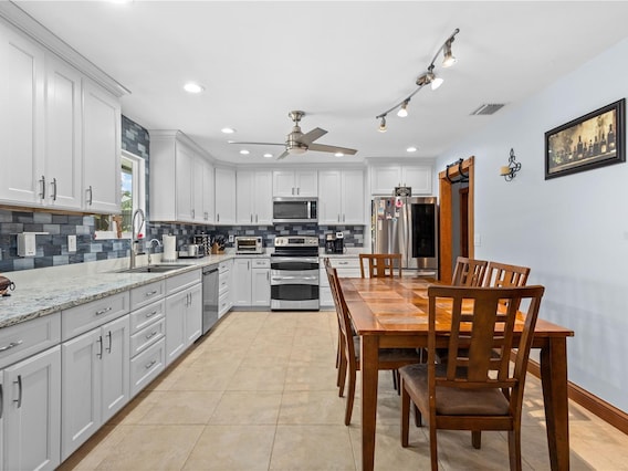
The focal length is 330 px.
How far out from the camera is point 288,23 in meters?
1.84

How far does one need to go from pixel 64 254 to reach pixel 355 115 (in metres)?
2.72

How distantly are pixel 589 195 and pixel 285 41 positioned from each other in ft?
7.40

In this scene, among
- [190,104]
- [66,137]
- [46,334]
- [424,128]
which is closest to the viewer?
[46,334]

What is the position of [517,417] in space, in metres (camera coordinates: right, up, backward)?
(0.85, -0.76, -1.41)

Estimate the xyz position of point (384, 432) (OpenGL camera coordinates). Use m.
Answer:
(0.42, -1.17, -1.98)

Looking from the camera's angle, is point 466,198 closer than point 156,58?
No

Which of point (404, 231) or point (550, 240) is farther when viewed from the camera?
point (404, 231)

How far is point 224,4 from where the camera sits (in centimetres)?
170

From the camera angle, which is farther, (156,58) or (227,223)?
(227,223)

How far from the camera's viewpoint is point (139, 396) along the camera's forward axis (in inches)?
95.2

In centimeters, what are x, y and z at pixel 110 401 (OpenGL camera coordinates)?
(-120, -98, -195)

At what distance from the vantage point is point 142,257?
340 centimetres

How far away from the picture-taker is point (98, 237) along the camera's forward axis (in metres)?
2.83

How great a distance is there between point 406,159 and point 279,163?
1.97 meters

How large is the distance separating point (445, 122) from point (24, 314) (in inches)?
145

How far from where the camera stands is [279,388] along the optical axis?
100.0 inches

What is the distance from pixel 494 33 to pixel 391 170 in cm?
321

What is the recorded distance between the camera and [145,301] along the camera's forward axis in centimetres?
234

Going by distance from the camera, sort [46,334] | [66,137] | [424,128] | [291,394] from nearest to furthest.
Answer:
1. [46,334]
2. [66,137]
3. [291,394]
4. [424,128]

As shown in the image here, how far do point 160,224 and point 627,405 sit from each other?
14.1 feet

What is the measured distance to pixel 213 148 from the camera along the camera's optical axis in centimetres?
447

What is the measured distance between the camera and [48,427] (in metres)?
1.48
